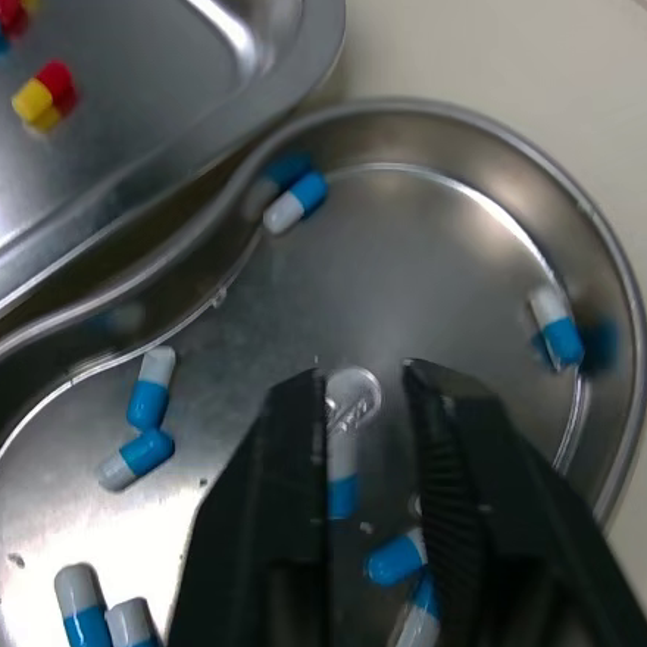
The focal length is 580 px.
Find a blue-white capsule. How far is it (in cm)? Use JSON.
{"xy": [152, 388], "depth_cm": 13.1}
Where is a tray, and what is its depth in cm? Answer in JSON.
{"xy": [449, 216], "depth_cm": 15.5}
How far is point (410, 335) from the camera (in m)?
0.147
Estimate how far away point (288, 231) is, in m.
0.150
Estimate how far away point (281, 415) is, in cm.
8.6
